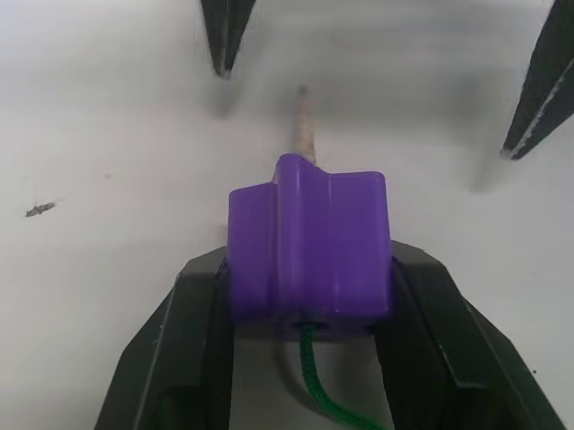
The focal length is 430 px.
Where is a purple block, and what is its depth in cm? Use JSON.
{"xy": [307, 252], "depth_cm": 7.4}
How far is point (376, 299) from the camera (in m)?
0.073
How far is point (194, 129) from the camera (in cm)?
12.2
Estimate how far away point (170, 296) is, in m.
0.074
